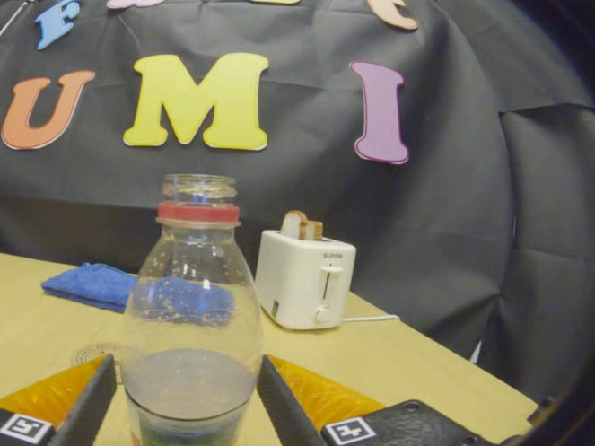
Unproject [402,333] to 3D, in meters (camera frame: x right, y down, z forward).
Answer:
(0.209, 0.214, 0.473)

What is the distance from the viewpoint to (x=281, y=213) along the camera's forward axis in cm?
65.9

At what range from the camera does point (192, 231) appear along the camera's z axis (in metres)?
0.103

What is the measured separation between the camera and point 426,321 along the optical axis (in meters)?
0.674

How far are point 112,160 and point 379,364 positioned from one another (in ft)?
2.470

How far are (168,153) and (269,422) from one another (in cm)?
64.6

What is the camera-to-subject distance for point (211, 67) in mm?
638

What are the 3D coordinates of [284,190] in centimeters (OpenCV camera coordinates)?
(-2.8, -8.1, 65.4)

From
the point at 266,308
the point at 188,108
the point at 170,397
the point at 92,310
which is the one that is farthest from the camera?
the point at 188,108

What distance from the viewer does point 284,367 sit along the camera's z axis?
13.0 centimetres

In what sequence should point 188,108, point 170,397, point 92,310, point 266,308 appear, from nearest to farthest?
point 170,397
point 92,310
point 266,308
point 188,108

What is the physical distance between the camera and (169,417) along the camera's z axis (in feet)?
0.274

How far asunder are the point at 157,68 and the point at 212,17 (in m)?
0.276

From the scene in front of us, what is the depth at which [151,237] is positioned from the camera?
62.2cm

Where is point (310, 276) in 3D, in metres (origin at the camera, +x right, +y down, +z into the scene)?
(0.022, 0.093, 0.446)

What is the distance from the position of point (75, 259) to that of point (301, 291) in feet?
1.979

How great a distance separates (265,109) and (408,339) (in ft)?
2.031

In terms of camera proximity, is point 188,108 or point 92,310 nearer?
point 92,310

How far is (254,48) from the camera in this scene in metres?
0.652

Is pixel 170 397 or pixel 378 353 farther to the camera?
pixel 378 353

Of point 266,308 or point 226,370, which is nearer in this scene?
point 226,370

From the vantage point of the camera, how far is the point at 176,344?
9.1 centimetres

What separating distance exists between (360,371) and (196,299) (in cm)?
32.7
